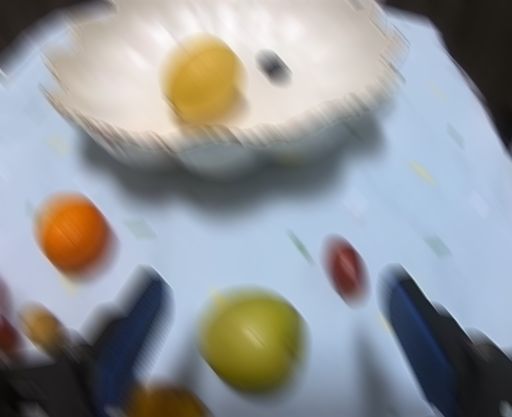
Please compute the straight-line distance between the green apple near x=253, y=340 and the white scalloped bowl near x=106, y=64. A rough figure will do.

266 mm

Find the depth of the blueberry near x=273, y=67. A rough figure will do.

272 mm

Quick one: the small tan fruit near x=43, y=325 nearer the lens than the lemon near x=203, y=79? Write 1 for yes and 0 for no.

1

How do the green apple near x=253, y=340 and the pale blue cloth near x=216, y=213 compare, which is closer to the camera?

the green apple

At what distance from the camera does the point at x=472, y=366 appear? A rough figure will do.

64 mm

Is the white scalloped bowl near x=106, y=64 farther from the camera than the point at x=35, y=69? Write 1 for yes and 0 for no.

0

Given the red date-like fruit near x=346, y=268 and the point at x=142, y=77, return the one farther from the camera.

the point at x=142, y=77

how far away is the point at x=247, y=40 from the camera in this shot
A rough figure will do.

315 mm

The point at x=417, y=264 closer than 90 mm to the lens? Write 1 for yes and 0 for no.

0

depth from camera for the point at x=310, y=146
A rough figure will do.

192 mm

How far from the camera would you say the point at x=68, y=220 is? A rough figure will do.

172 mm

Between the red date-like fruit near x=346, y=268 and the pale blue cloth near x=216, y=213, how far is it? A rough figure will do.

88 mm

